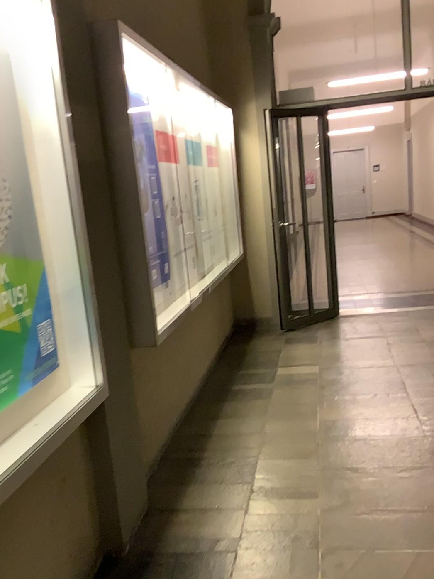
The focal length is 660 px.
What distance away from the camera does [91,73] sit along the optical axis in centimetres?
274

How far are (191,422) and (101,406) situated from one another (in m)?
1.65

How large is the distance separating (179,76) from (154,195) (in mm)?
1385

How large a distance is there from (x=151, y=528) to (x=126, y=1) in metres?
2.77

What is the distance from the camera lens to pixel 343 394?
14.5 feet

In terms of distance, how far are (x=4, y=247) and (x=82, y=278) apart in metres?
0.43

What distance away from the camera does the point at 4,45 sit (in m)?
2.09

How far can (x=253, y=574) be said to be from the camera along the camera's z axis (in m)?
2.46

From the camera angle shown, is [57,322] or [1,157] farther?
[57,322]

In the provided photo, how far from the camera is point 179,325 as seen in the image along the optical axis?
413cm

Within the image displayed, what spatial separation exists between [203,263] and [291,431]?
60.4 inches

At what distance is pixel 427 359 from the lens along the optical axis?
4.93m

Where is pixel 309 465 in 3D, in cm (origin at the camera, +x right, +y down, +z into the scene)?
(48, 91, 338)

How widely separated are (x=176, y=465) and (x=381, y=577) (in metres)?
1.46

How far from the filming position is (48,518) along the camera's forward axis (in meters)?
2.20

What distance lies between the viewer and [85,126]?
2.61 m

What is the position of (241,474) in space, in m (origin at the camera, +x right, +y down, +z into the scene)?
(0.12, 0.95, 3.35)

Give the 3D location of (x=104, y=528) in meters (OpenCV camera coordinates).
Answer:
(-0.45, 0.96, 2.61)

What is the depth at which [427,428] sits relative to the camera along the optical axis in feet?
12.1
